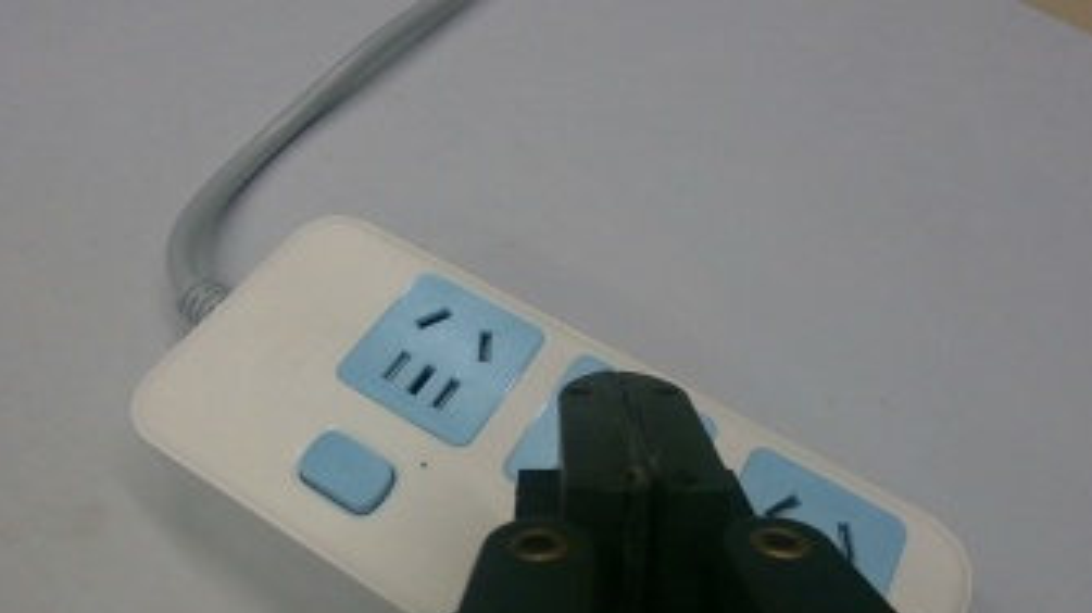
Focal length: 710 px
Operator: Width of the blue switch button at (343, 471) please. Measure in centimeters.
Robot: The real-world width of the blue switch button at (343, 471) is close to 1.2 centimeters.
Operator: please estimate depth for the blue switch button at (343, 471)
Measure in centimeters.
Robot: Seen from the camera, the blue switch button at (343, 471) lies at a depth of 13.8 centimeters.
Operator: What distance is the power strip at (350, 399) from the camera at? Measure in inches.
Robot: In this image, the depth of the power strip at (350, 399) is roughly 5.8 inches.
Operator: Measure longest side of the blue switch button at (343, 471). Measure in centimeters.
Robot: The longest measurement of the blue switch button at (343, 471) is around 1.9 centimeters.
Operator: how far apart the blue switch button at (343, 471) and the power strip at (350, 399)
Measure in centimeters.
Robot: The distance from the blue switch button at (343, 471) to the power strip at (350, 399) is 1.7 centimeters.
